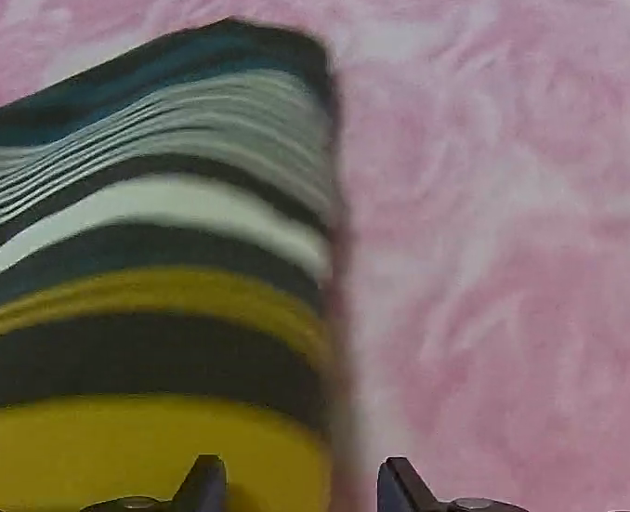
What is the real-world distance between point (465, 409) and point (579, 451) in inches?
1.62

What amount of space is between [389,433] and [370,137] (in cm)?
13.3

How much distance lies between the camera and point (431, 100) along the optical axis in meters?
0.305

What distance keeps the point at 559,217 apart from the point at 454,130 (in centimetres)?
6.3

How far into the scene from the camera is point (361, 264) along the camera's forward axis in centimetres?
27.0

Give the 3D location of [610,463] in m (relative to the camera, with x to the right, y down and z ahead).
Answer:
(0.096, 0.064, 0.202)

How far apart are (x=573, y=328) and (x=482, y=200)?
0.218ft

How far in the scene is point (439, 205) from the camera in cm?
27.6

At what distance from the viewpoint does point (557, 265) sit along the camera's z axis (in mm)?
247

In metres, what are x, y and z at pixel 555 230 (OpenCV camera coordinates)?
(0.092, -0.010, 0.256)

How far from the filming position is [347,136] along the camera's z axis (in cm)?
30.6

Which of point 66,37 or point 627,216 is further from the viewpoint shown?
point 66,37

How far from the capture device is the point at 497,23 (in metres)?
0.328

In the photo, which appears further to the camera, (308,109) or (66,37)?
(66,37)

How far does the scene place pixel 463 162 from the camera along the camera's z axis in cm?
28.4

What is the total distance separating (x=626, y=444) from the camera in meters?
0.204

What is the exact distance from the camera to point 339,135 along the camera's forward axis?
31.1cm

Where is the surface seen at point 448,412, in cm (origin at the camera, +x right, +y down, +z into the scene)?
(4.5, 5.2, 22.7)

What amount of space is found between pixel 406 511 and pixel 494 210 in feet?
0.603

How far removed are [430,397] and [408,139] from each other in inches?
4.62
